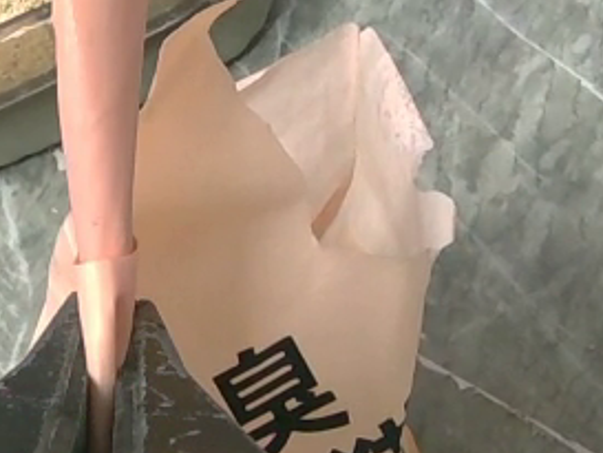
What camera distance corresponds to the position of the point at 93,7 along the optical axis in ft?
0.349

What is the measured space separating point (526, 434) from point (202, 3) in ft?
0.734

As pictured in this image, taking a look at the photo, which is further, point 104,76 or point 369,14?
point 369,14

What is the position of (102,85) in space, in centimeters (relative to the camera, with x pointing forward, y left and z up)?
(11.0, 2.6, 1.8)

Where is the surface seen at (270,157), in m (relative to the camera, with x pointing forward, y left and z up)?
(0.177, 0.007, 0.014)

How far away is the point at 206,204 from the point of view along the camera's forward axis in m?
0.166

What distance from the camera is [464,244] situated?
36.6cm

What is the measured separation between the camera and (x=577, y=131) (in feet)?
1.224

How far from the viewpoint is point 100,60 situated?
10.9 centimetres

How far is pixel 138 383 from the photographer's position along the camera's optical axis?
0.329ft

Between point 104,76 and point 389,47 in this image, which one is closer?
point 104,76

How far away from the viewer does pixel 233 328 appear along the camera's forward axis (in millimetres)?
166

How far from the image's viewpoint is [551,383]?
33.1 centimetres

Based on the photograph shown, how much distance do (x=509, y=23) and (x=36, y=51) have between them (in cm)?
21.7

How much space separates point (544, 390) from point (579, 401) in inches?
0.47

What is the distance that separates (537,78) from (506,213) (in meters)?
0.065

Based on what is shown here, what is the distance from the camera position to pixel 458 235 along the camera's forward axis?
37.0 centimetres

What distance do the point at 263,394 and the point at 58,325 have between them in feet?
0.187

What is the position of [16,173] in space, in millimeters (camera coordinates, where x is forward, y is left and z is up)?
(473, 161, 30)

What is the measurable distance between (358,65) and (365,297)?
0.081m
